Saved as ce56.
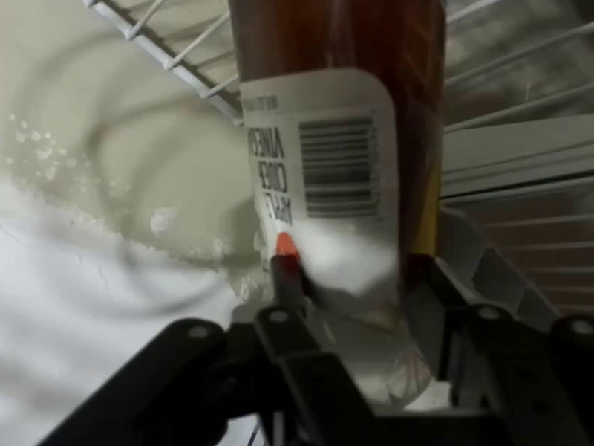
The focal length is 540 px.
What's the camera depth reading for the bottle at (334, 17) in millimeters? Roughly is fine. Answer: 141 millimetres
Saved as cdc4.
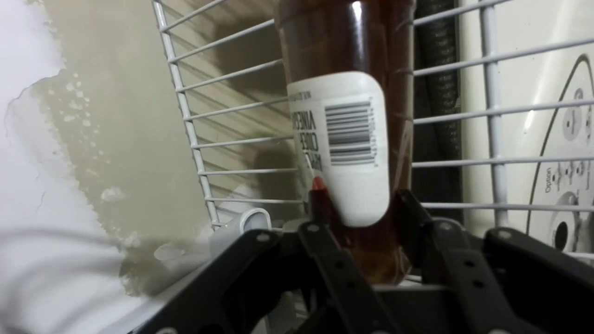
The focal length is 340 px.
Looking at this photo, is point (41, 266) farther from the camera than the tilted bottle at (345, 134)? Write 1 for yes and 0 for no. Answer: 1
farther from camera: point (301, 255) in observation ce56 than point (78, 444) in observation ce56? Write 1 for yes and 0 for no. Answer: 1
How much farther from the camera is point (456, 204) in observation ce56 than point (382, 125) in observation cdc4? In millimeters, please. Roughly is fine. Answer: 164 millimetres
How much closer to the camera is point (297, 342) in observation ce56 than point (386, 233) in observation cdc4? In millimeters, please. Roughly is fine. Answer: 43 millimetres
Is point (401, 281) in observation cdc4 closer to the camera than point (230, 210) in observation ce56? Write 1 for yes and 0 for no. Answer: 1
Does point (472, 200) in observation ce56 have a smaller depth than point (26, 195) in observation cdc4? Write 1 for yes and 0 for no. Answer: 0
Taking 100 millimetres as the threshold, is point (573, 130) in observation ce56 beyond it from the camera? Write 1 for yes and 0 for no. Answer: 1
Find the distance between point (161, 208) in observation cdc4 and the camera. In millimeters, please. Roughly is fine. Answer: 310 millimetres
